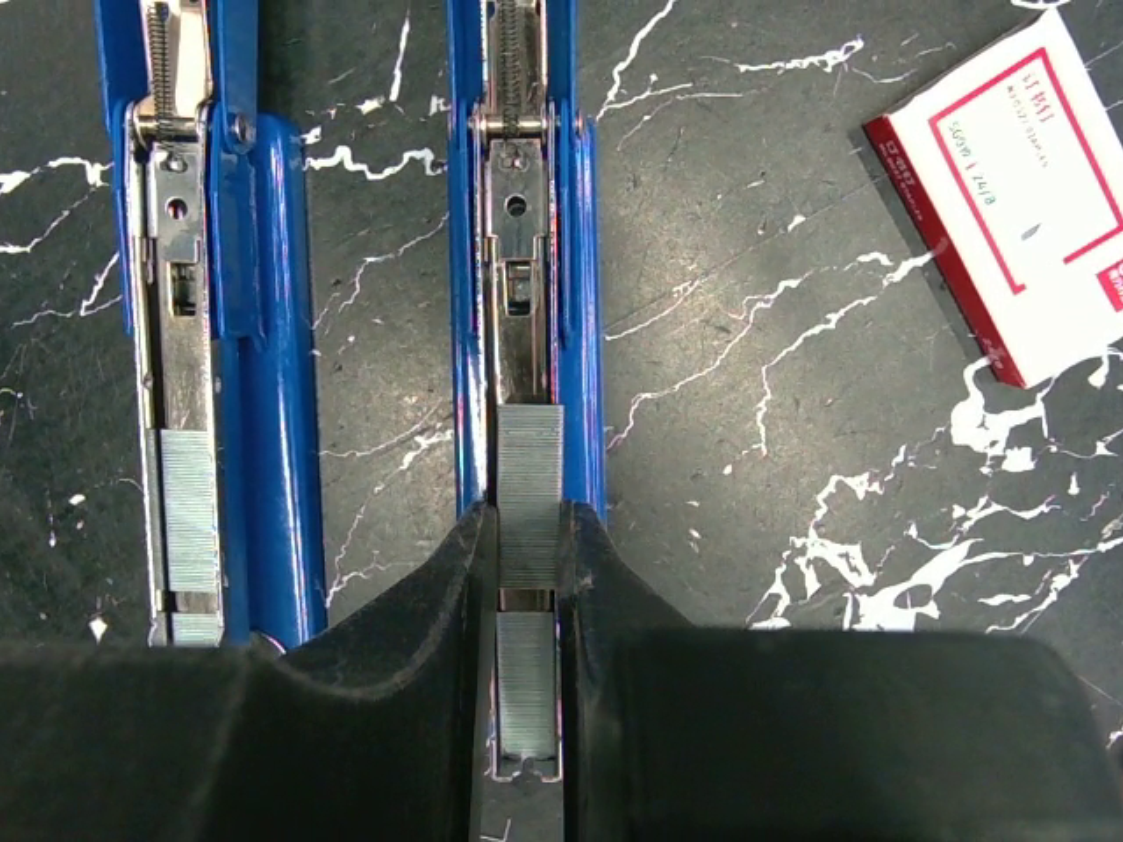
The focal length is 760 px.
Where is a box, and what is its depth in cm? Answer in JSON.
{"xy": [999, 148], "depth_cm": 15.6}
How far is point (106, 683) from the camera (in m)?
0.032
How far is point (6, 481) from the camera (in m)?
0.187
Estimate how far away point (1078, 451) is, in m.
0.181
